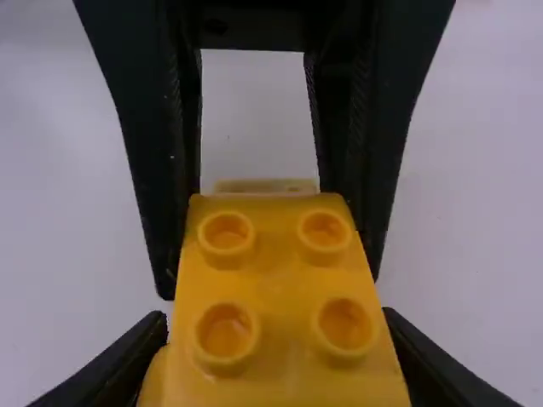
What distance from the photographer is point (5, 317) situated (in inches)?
4.43

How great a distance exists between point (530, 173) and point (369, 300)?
15.5 cm

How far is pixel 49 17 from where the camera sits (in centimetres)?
29.7

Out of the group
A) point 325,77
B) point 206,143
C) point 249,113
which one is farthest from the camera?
point 249,113

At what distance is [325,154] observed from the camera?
0.311 feet

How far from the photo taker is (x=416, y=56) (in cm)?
6.2

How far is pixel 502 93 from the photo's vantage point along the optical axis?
223 mm

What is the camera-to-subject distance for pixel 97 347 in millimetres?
106

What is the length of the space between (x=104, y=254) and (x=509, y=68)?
0.296 m

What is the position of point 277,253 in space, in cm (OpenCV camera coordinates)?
(0.1, 1.1, 7.1)

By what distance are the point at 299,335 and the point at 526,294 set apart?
10.9 centimetres

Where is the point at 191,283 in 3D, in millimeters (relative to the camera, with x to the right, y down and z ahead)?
(-16, 16, 66)

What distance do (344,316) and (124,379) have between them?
0.046 meters

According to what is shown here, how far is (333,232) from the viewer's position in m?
0.073

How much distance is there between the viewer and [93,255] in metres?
0.130

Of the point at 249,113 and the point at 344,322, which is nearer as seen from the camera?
the point at 344,322

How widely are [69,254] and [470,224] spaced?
166 millimetres

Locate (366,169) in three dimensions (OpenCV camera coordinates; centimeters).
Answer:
(2.0, -0.7, 7.1)

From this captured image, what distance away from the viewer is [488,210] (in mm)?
149

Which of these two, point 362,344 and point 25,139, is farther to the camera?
point 25,139

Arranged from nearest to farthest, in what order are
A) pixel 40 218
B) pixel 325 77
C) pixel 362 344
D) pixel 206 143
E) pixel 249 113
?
1. pixel 362 344
2. pixel 325 77
3. pixel 40 218
4. pixel 206 143
5. pixel 249 113

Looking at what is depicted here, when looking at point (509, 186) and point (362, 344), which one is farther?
point (509, 186)
